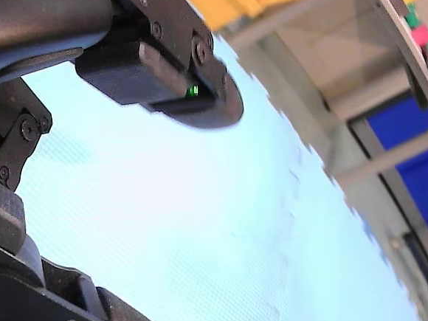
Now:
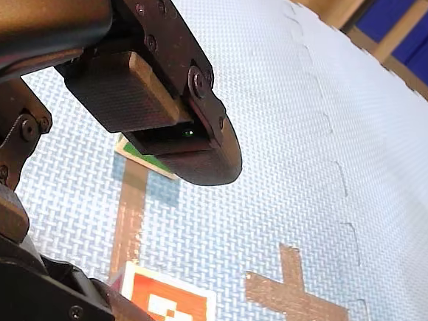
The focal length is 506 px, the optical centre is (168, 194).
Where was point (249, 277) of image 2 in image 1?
out of view
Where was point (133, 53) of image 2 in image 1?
moved
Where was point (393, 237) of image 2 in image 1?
out of view
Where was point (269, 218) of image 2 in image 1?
out of view
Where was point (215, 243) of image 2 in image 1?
out of view
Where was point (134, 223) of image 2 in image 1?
out of view
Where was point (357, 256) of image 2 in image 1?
out of view
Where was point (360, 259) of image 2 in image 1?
out of view
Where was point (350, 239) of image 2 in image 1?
out of view
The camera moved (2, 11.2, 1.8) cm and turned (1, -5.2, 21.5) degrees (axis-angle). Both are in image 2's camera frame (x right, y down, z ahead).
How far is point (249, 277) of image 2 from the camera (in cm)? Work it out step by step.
Same point in image 1: out of view, so can't triangulate
Depth by eye ≈ 22.3 cm
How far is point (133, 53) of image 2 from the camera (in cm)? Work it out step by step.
Same point in image 1: it moved, so can't triangulate
Depth by eye ≈ 10.7 cm
